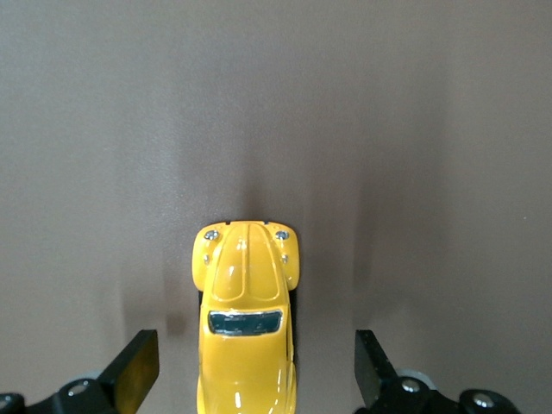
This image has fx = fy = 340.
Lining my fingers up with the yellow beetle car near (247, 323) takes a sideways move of 0.2 cm left.
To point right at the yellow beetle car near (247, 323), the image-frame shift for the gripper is up.
